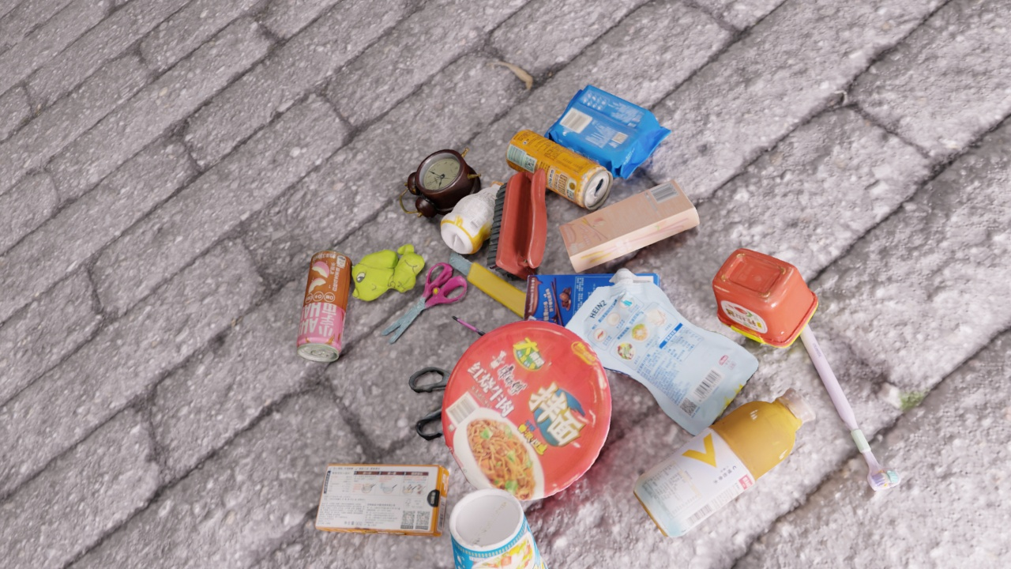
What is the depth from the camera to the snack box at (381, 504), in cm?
83.6
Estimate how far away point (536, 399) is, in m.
0.763
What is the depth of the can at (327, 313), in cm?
97.9
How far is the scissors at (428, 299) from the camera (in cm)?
96.1
